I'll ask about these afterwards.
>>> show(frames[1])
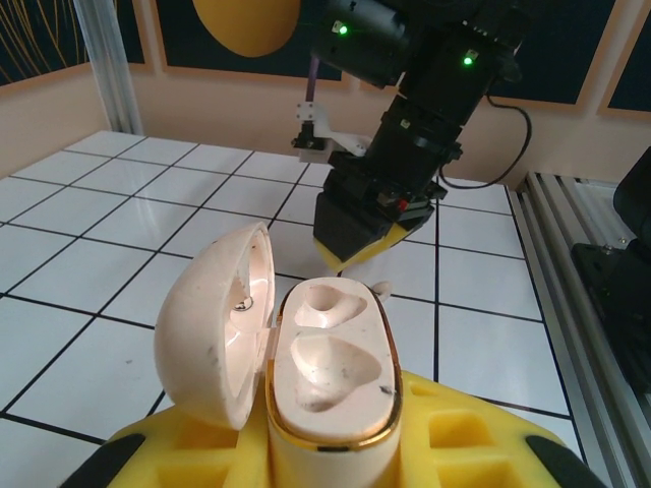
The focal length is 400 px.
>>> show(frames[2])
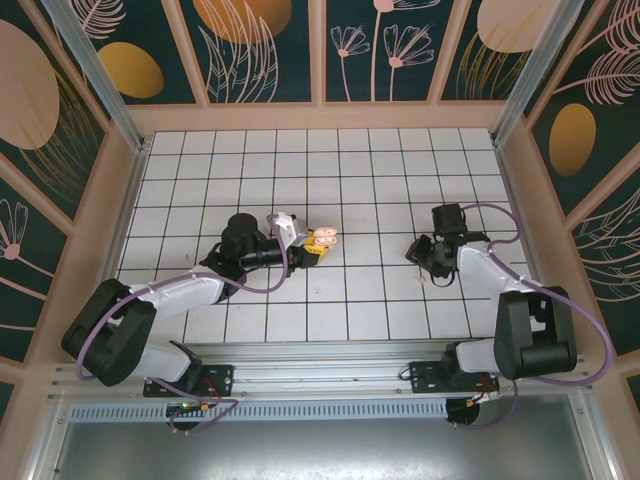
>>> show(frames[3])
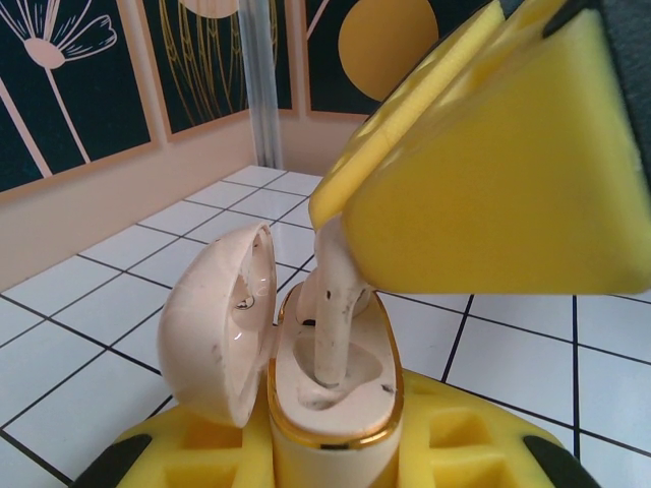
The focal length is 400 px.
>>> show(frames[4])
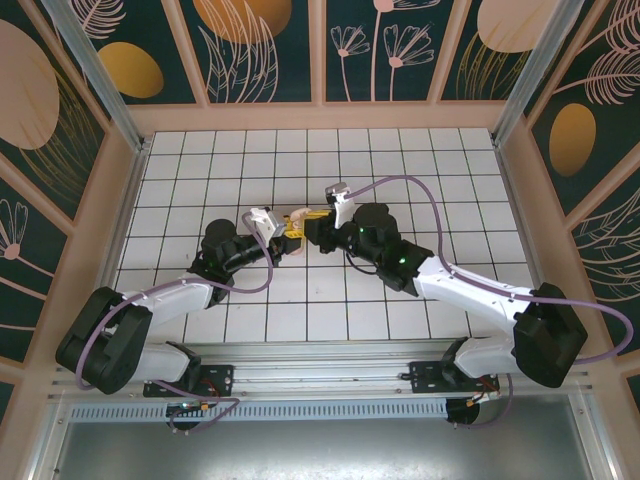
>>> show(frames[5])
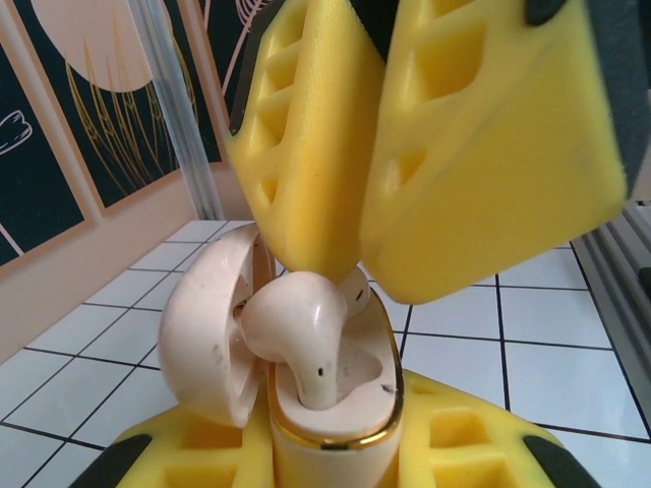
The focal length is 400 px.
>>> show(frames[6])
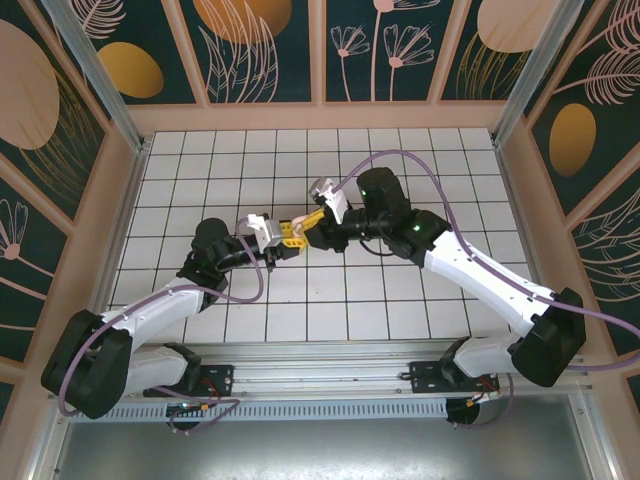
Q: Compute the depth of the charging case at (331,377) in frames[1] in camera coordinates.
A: About 7.2 cm
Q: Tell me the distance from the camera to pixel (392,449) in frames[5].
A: About 6.0 cm
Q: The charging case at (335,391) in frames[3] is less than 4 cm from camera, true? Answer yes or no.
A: No
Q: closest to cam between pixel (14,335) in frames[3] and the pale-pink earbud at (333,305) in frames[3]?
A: The pale-pink earbud at (333,305) in frames[3]
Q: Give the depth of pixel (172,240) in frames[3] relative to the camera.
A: About 57.3 cm
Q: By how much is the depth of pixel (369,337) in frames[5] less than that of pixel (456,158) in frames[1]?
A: 22.6 cm
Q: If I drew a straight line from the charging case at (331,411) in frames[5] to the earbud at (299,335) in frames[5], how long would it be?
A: About 1.3 cm
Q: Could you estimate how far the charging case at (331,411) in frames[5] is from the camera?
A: About 6.1 cm
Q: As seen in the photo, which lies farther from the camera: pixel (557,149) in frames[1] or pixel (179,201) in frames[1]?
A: Pixel (557,149) in frames[1]
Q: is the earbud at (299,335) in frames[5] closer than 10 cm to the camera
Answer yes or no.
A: Yes
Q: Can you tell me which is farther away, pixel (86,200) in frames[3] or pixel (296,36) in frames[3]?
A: Pixel (296,36) in frames[3]
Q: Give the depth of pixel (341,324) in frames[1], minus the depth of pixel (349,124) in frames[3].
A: -68.9 cm
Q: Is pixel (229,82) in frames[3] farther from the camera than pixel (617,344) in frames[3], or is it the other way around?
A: Pixel (229,82) in frames[3]
